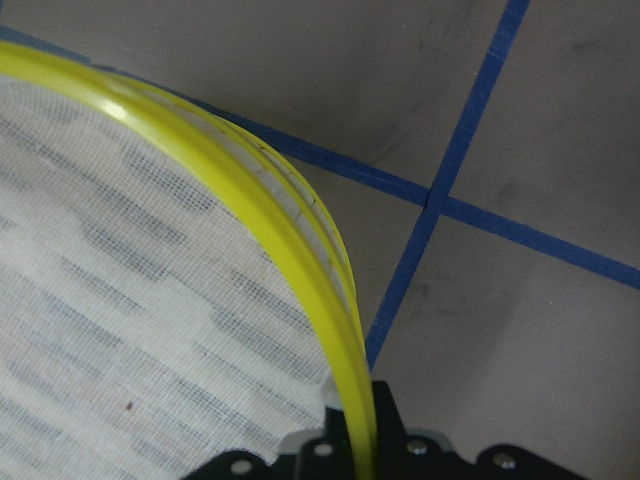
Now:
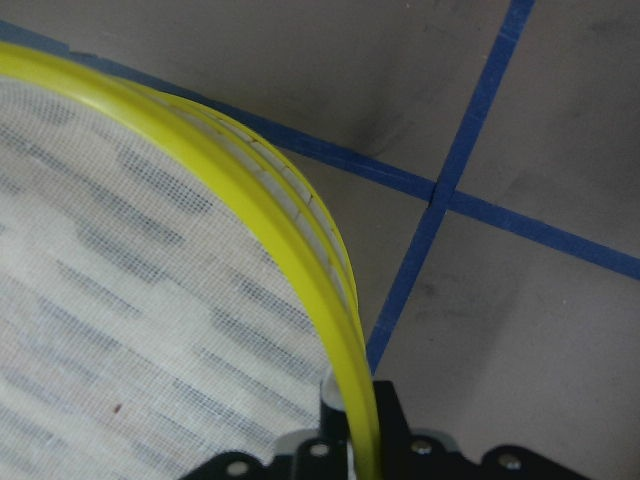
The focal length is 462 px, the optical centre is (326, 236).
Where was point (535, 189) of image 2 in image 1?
[522, 196]
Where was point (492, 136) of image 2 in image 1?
[482, 146]
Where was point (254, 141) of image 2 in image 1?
[262, 148]
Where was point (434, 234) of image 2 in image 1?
[428, 237]
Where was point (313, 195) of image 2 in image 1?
[316, 199]
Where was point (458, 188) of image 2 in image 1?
[451, 194]
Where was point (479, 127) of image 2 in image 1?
[470, 138]
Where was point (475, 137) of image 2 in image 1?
[466, 147]
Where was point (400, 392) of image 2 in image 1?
[396, 388]
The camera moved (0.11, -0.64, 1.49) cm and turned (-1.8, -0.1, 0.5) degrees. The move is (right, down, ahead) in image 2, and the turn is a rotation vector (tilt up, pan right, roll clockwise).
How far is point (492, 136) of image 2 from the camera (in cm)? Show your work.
Match in image 1: (482, 146)
Lens distortion: small
Without the rotation = (482, 146) rotated by (1.8, 0.1, -0.5) degrees = (483, 129)
Shift in x = 483 - 492 = -9 px, too small to triangulate
Depth ~ 21.9 cm
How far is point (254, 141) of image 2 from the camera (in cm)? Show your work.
Match in image 1: (262, 148)
Lens distortion: small
Without the rotation = (262, 148) rotated by (1.8, 0.1, -0.5) degrees = (262, 133)
Shift in x = 262 - 254 = 8 px, too small to triangulate
Depth ~ 20.2 cm
